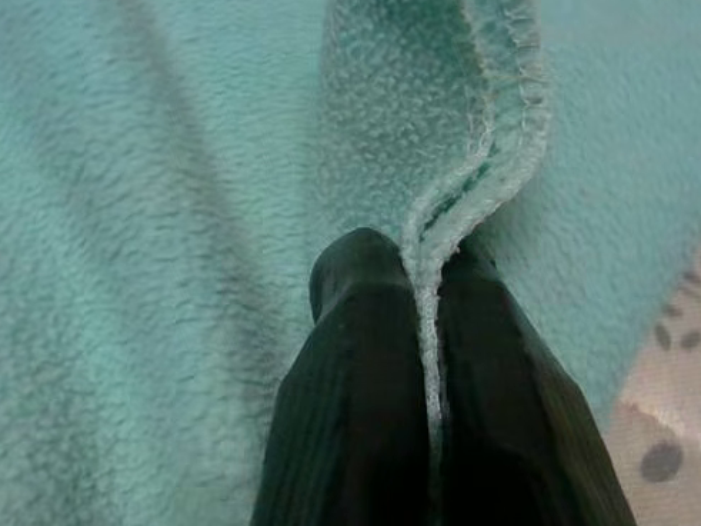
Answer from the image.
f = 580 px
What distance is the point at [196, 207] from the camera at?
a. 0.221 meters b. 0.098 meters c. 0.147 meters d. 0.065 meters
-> b
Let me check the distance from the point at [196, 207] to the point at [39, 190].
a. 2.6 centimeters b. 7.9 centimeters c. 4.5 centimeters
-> a
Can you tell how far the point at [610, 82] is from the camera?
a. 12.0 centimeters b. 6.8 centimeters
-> a
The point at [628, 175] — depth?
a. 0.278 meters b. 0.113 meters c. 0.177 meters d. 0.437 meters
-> b
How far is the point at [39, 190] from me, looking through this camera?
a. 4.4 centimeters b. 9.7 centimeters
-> b
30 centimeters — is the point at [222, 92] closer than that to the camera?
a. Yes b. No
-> a
